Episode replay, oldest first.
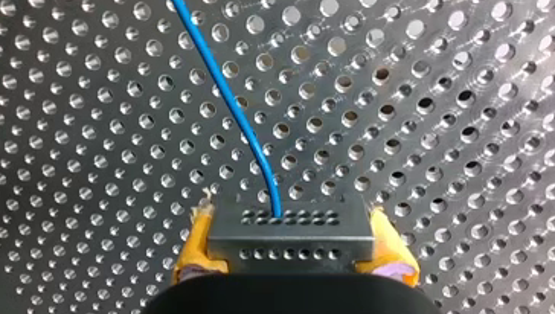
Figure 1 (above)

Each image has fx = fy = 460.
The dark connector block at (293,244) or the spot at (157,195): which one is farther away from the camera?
spot at (157,195)
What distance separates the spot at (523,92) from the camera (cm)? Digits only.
23
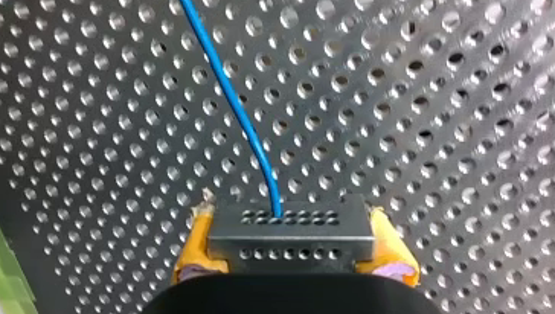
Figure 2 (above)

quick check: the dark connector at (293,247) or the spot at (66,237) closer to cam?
dark connector at (293,247)
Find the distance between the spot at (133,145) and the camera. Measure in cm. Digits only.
30
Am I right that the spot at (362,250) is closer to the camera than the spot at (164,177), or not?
yes
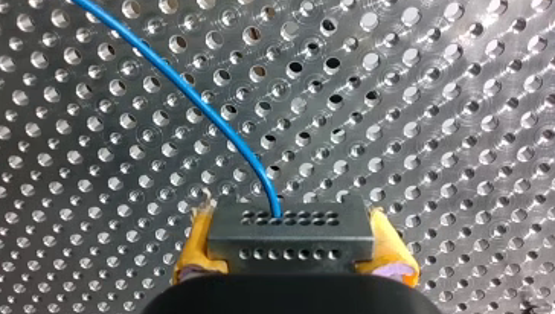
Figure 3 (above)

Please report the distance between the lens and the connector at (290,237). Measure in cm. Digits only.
11
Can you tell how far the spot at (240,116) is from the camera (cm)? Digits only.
26
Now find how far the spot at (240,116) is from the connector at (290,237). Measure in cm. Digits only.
15
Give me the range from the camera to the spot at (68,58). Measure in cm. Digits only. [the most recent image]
26
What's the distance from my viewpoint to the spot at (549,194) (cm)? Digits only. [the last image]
26
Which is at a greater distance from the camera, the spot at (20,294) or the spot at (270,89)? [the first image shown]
spot at (20,294)
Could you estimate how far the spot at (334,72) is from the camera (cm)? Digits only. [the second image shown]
25
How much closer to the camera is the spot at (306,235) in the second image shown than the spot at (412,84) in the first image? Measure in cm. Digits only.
13
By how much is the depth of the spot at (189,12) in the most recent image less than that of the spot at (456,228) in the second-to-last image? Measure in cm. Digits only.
4
